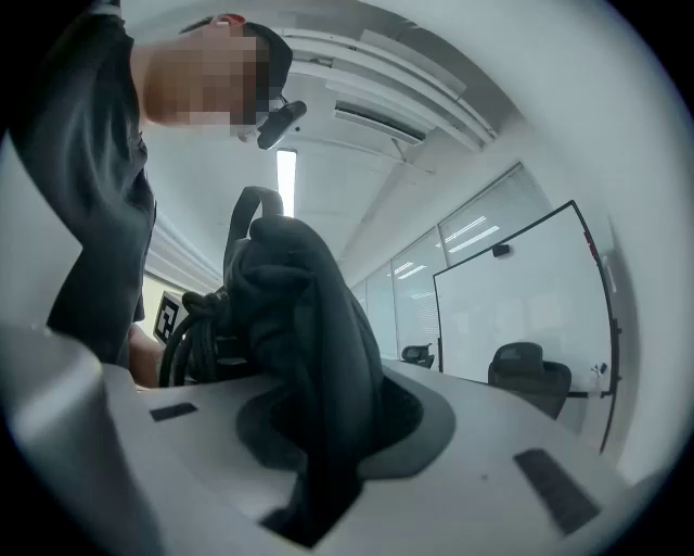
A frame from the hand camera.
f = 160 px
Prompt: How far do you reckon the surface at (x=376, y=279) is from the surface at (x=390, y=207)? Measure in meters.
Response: about 1.41 metres

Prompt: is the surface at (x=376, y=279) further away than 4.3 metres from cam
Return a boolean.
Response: false

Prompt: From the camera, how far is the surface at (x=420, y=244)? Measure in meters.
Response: about 2.12 metres

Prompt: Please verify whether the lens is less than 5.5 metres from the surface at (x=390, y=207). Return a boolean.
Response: true

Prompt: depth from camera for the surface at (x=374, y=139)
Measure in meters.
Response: about 1.73 metres

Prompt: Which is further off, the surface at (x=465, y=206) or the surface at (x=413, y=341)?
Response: the surface at (x=413, y=341)

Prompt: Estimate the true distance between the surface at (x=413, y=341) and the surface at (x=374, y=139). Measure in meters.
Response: about 2.76 metres

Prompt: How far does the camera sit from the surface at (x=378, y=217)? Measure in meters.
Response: about 3.20 metres

